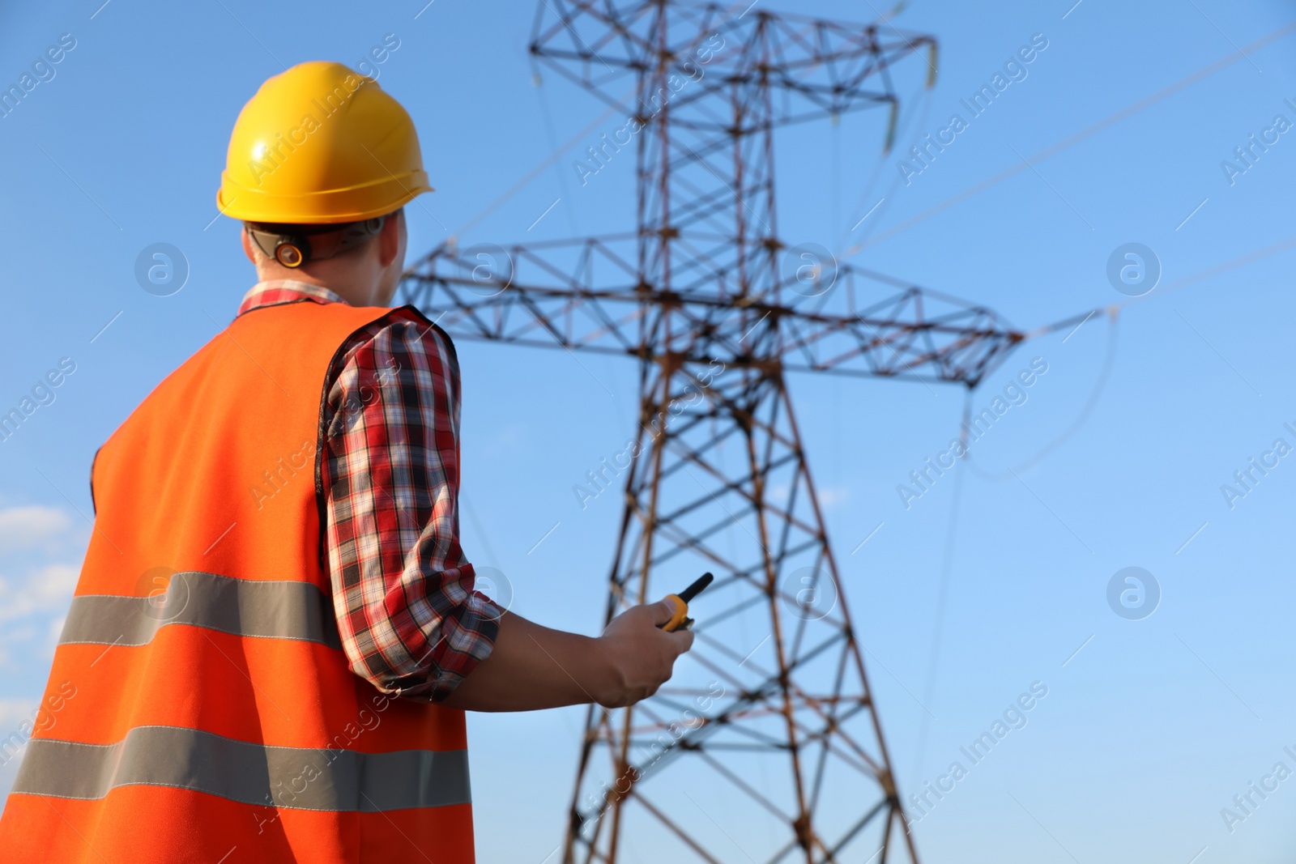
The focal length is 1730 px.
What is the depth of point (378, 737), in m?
1.721
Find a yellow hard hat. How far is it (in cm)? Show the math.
Pixel: (321, 151)
Edges: (227, 162), (416, 138)
Span in the image = sqrt((416 - 227)^2 + (162 - 138)^2) = 191 px
Physical span ≈ 21.8 cm
Distance = focal length * physical span / span in the image = 1730 * 21.8 / 191 = 197.5 cm
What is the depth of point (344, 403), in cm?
170.5
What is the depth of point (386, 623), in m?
1.651
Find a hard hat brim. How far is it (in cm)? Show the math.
Pixel: (321, 202)
Edges: (219, 207), (432, 189)
Span in the image = sqrt((432 - 219)^2 + (207 - 189)^2) = 214 px
Physical span ≈ 23.8 cm
Distance = focal length * physical span / span in the image = 1730 * 23.8 / 214 = 192.4 cm
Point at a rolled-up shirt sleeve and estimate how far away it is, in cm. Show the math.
Pixel: (401, 513)
Edges: (382, 321), (416, 697)
Span in the image = sqrt((416 - 382)^2 + (697 - 321)^2) = 378 px
Physical span ≈ 36.9 cm
Distance = focal length * physical span / span in the image = 1730 * 36.9 / 378 = 168.9 cm
